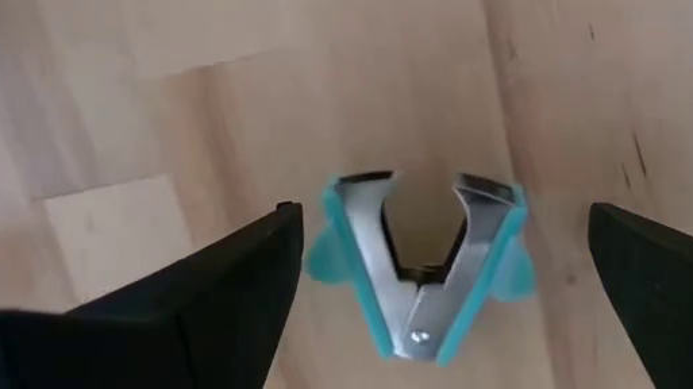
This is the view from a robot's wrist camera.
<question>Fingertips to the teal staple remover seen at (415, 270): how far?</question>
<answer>0.014 metres.</answer>
